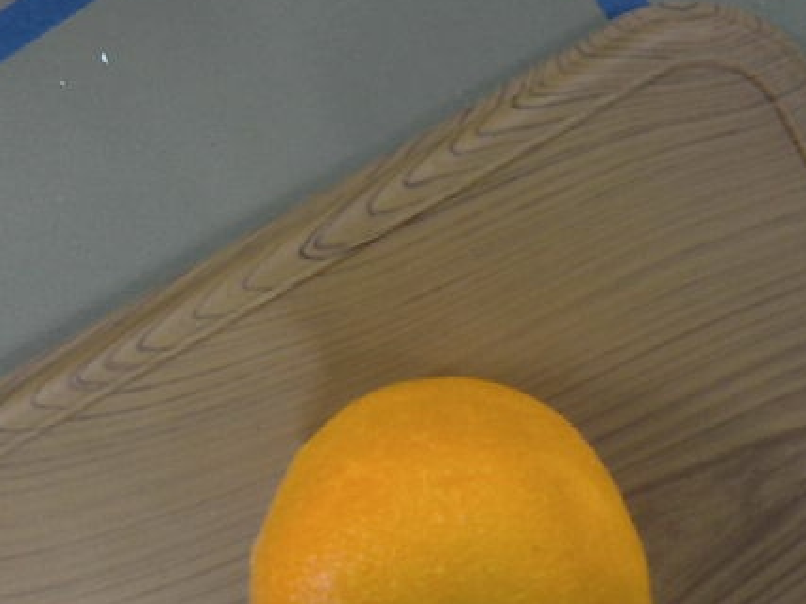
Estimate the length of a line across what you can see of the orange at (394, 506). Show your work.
Physical size ≈ 6.4 cm
Edges: (270, 506), (625, 506)
Size in pixels = 625 − 270 = 355 px
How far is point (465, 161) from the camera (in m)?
0.191
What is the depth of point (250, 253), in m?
0.196
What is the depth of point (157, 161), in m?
0.206
